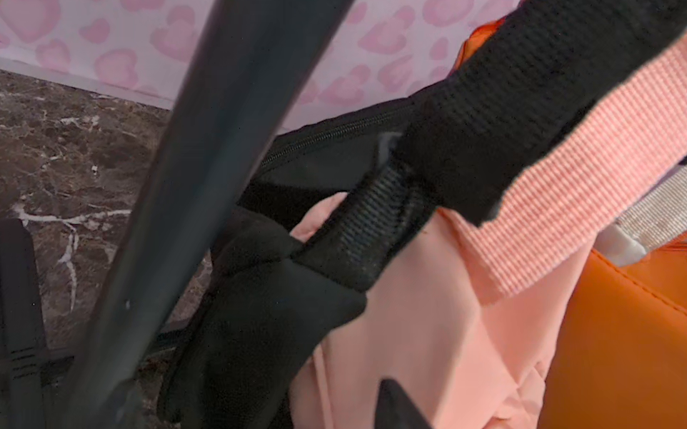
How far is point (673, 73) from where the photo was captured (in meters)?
0.138

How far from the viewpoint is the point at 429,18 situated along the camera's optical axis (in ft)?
2.140

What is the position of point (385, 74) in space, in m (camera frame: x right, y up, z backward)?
(0.057, 0.194, -0.704)

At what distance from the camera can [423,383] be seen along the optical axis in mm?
150

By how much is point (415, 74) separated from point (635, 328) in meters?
0.487

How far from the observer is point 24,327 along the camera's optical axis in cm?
33.1

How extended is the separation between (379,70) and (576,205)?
586 mm

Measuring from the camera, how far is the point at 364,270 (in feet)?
0.434

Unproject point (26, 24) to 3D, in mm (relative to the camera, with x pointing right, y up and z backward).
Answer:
(-370, 205, -482)

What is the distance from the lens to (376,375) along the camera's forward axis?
155 mm

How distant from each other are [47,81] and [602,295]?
0.555 metres

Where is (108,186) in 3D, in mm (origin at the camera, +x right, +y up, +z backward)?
(-246, 26, -467)

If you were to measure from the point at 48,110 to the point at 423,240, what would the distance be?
49.5 cm

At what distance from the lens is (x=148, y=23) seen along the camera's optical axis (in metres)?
0.529

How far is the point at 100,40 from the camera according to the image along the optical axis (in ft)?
1.725

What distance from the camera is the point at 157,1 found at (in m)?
0.512
